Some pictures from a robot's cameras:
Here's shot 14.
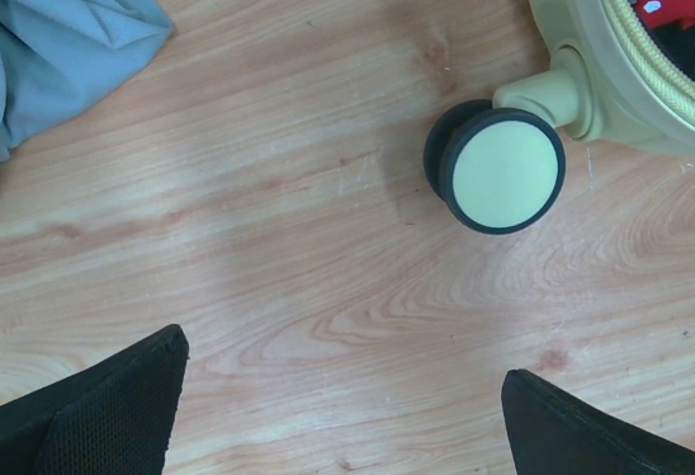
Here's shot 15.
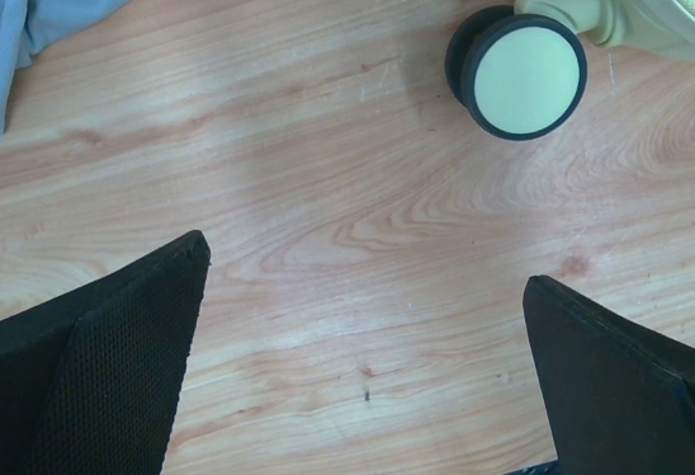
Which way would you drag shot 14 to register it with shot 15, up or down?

Up

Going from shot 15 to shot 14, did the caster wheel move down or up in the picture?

Down

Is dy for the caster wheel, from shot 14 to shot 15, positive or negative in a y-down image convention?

Negative

